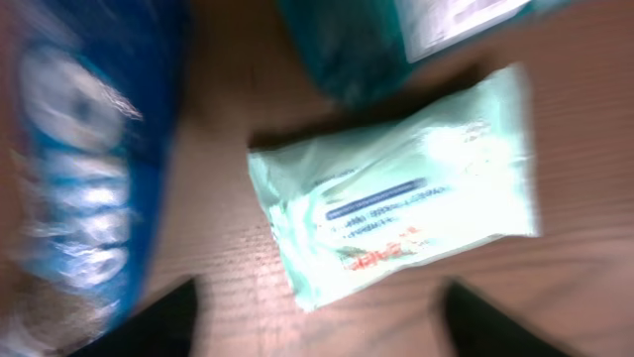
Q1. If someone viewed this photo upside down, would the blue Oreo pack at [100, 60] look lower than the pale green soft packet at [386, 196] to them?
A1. yes

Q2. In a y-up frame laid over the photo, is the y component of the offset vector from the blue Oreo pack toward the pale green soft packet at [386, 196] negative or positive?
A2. negative

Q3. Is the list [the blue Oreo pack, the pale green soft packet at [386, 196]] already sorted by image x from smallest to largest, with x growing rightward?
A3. yes

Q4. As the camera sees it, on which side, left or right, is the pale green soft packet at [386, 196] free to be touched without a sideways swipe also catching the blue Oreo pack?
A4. right

